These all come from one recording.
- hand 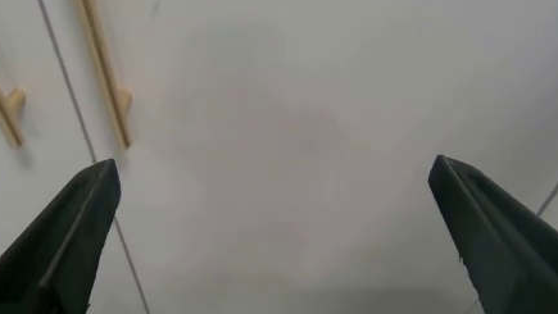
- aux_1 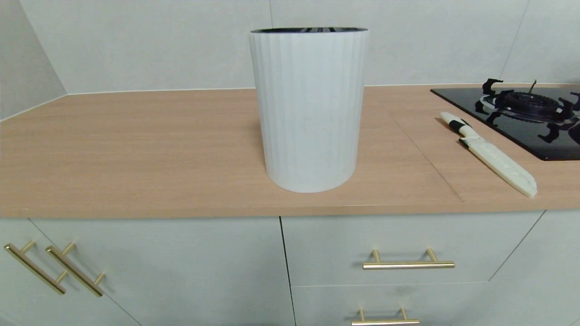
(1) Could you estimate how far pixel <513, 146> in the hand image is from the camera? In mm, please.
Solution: 361 mm
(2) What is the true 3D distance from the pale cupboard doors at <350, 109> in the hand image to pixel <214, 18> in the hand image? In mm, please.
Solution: 121 mm
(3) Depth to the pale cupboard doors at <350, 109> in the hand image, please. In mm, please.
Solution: 327 mm
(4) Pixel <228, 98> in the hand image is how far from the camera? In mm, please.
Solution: 315 mm
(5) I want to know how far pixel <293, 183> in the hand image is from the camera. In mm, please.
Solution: 377 mm
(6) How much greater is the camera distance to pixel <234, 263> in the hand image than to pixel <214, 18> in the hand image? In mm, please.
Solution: 178 mm
